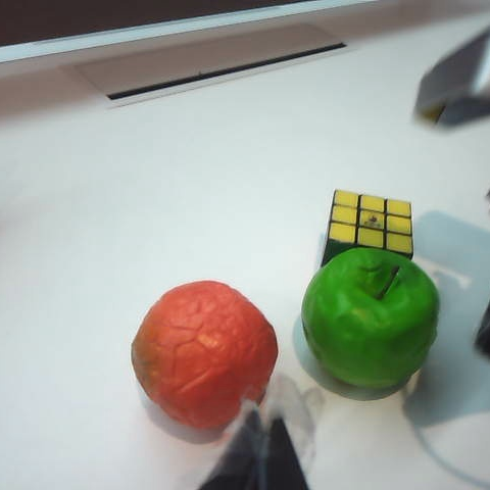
Shove the apple at pixel x=372, y=301 away from the orange at pixel x=205, y=344: does it go left or right in this picture?
A: left
B: right
Answer:
B
For someone standing across from the camera and looking straight back at it, is the orange at pixel x=205, y=344 to the left or right of the apple at pixel x=372, y=301?
A: left
B: right
Answer:
B
